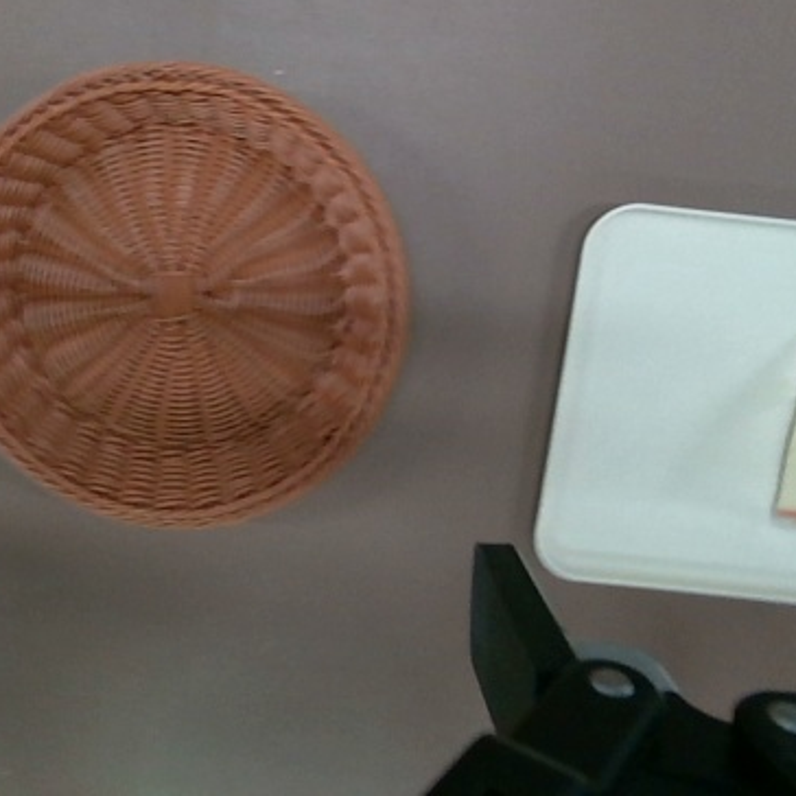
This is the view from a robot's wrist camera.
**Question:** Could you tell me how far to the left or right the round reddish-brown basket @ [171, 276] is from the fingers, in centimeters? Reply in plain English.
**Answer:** 6.5 cm left to line up with the round reddish-brown basket.

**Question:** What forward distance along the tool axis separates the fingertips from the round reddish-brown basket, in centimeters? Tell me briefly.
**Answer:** Around 40.0 cm forward.

